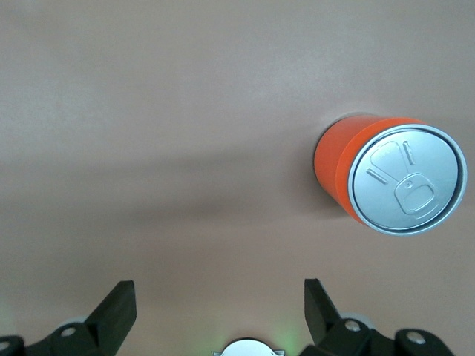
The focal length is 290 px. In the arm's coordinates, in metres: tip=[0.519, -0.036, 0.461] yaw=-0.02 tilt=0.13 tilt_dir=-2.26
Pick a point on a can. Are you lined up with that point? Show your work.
Can: pixel (395, 170)
Spot straight below the gripper: (249, 159)
Gap right in the image ≈ 0.212 m
Gap up in the image ≈ 0.015 m, ignoring height (the point only appears below the landing spot because of the viewpoint)
Image right, in the arm's axes = (cos(yaw), sin(yaw)) = (cos(-0.02), sin(-0.02)) = (1.000, -0.020)
Image up, in the arm's axes = (-sin(yaw), cos(yaw)) = (0.020, 1.000)
Move = gap right × image right + gap up × image up = 0.212 × (1.000, -0.020) + 0.015 × (0.020, 1.000) = (0.212, 0.011) m
Target = tip + move = (0.519, -0.036) + (0.212, 0.011) = (0.731, -0.025) m
Length of the move = √(0.212² + 0.011²) = 0.212 m
Lined up (within 0.02 m)? 0.212 ≥ 0.02, so no
